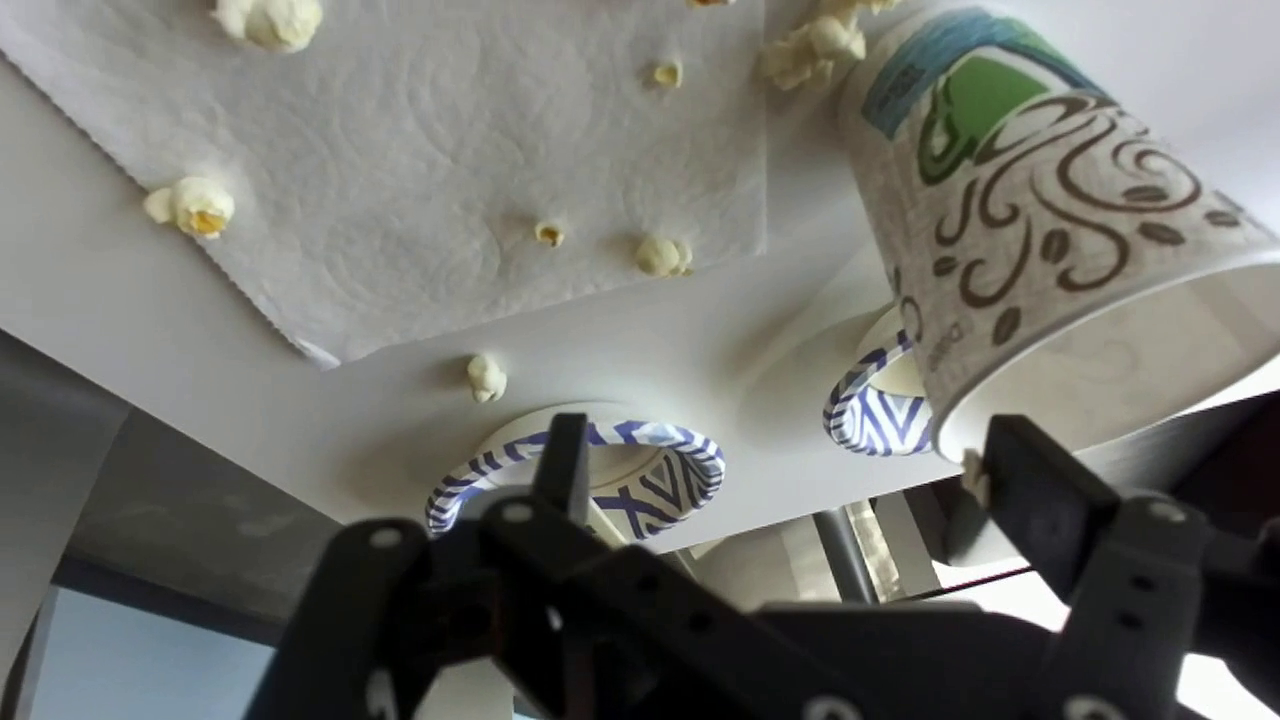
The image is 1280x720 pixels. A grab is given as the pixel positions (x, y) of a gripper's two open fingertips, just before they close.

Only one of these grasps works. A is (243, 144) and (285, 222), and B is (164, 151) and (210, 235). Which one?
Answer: B

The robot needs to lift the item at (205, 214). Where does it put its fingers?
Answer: [[100, 208], [271, 182]]

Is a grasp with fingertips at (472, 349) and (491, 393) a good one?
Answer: Yes

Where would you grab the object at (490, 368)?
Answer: [[446, 380], [527, 363]]

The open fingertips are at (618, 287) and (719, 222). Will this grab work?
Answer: Yes

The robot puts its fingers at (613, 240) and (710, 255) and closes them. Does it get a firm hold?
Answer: Yes

